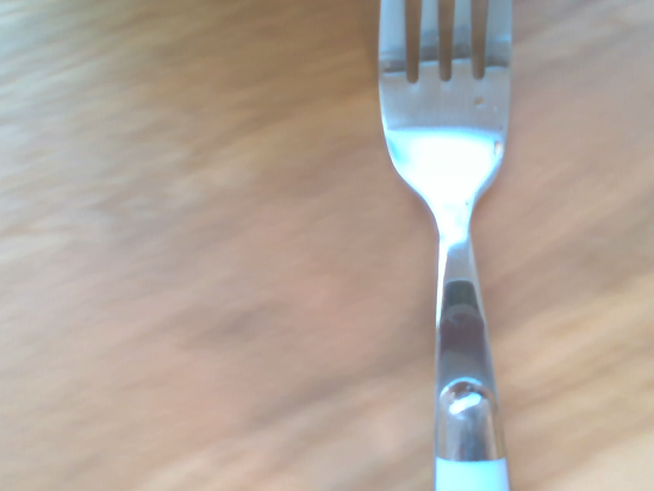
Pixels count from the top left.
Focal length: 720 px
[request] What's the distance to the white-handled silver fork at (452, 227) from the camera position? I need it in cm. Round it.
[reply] The camera is 16 cm from the white-handled silver fork at (452, 227).
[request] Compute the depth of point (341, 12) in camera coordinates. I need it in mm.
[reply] The camera is 169 mm from point (341, 12).
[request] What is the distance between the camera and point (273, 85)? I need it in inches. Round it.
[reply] Around 7 in.
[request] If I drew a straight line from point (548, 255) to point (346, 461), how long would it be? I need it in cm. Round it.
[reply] Straight line: 7 cm.
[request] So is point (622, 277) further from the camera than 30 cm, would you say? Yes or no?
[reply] no
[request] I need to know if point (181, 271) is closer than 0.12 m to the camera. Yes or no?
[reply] no
